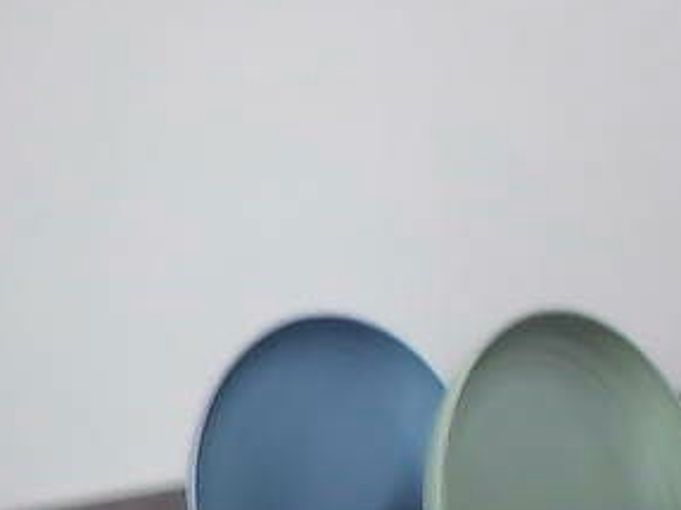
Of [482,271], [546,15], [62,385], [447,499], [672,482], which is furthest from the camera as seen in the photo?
[62,385]

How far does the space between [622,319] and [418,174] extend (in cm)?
17.7

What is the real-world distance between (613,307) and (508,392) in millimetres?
304

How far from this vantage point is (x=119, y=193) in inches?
32.15

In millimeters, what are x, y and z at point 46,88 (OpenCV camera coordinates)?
(-216, -121, 801)

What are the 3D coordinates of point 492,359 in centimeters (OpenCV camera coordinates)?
(6.7, 4.6, 46.7)

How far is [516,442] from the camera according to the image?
476 mm

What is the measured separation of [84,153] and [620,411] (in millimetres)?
462

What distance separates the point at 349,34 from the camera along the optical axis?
73.8cm

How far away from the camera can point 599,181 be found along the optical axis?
28.80 inches

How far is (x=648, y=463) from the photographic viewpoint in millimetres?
530

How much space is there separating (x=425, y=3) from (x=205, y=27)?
15.5 centimetres

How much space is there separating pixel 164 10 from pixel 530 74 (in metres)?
0.255

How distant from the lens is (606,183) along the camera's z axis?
28.77 inches

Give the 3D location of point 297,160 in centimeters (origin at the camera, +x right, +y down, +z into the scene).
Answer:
(-3.1, -6.8, 77.6)

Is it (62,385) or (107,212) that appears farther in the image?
(62,385)

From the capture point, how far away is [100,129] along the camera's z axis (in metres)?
0.802

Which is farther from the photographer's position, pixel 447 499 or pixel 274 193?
pixel 274 193

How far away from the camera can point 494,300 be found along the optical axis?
77.7 cm

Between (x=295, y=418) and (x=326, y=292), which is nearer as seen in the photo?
(x=295, y=418)

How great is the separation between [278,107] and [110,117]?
0.422 feet

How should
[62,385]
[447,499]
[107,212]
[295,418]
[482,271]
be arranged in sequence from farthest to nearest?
[62,385] > [107,212] > [482,271] > [295,418] > [447,499]

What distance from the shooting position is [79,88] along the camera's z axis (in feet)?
2.610
